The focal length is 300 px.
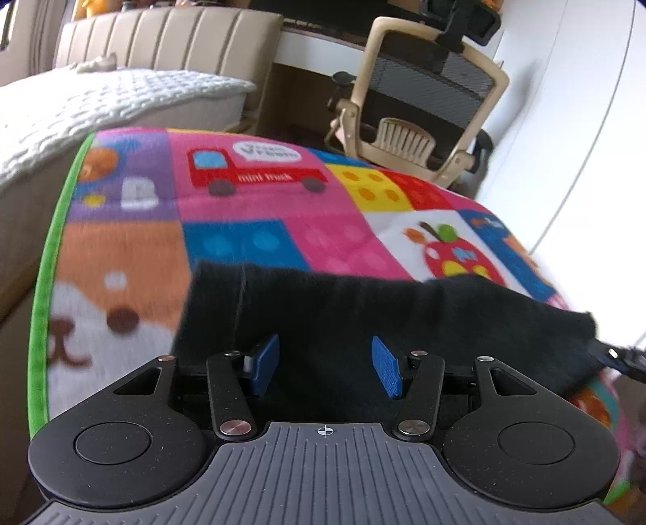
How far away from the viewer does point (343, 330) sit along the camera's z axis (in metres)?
0.147

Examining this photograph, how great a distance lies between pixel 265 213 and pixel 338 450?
23.9 cm

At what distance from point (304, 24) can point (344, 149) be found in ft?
2.970

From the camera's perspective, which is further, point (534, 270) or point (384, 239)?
point (534, 270)

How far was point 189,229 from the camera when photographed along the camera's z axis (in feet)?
0.722

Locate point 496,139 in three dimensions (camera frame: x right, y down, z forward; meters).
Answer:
(0.614, -0.456, 0.886)

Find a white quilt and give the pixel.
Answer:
(80, 101)

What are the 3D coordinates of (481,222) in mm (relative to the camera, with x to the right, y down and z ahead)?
(248, -70, 429)

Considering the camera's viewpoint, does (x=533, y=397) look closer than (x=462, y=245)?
Yes

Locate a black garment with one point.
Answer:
(363,315)

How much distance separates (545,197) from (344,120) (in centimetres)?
64.3

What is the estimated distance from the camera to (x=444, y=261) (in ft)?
1.028

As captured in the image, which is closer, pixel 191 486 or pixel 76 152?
pixel 191 486

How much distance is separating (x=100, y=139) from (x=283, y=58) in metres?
1.053

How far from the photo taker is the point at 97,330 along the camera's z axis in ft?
0.426

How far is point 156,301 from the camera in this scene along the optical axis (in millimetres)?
164

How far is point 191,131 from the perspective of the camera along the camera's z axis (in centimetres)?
34.4

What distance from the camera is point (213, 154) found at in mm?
303

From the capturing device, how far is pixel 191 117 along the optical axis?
28.36 inches
